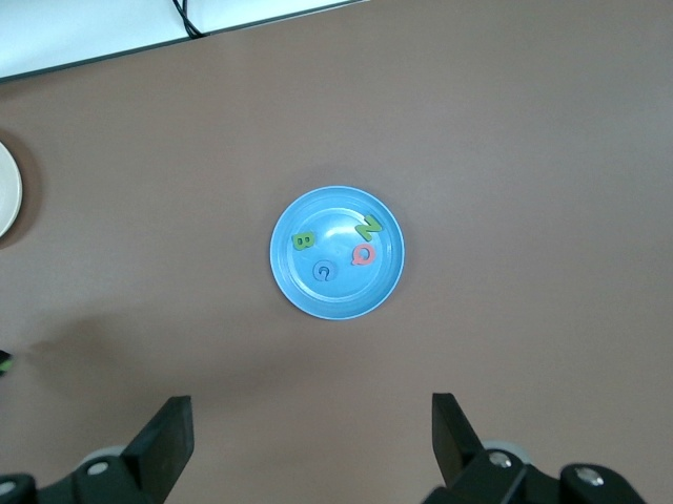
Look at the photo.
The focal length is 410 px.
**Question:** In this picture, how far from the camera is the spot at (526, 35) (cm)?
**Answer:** 61.6 centimeters

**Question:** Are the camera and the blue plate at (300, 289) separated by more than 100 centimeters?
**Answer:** no

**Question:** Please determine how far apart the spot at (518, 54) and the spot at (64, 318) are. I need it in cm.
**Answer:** 81.1 centimeters

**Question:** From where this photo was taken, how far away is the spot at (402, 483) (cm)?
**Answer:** 62.8 centimeters

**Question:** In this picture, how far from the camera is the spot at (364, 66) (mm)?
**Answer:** 618 millimeters

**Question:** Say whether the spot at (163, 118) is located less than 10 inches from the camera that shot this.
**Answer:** no

